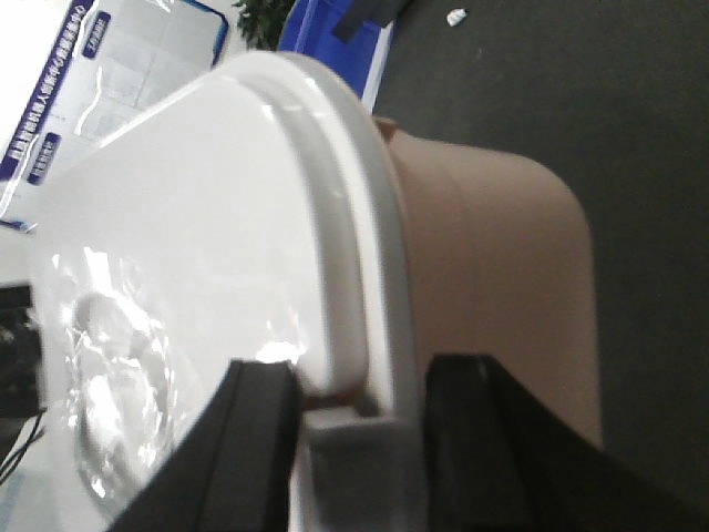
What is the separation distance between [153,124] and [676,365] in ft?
0.938

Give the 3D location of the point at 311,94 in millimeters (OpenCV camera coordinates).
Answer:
(-9, -31, 112)

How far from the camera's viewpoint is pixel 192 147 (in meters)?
0.132

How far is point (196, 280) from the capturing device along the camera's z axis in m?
0.131

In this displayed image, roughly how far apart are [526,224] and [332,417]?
0.070 meters

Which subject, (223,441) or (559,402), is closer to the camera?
(223,441)

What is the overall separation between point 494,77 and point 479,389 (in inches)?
22.95

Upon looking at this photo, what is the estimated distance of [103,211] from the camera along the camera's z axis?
16.6cm

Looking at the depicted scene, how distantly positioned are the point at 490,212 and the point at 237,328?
0.210 feet

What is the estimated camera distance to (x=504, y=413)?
3.40 inches

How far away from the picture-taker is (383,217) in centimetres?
10.3

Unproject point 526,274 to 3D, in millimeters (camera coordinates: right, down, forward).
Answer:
(41, 7, 133)

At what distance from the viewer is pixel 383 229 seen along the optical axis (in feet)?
0.336

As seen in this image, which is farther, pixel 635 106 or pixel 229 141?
pixel 635 106

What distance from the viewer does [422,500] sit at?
9.6 centimetres

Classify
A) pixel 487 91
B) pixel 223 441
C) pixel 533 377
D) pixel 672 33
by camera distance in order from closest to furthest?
pixel 223 441, pixel 533 377, pixel 672 33, pixel 487 91

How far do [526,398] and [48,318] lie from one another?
17.8 cm

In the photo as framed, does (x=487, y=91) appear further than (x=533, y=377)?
Yes

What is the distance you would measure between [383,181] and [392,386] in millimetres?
38

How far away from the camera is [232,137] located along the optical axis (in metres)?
0.120

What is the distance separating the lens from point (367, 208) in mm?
103

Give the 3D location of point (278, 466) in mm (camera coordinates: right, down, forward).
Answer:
(-11, 31, 78)

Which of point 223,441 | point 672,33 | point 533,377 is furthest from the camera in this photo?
point 672,33
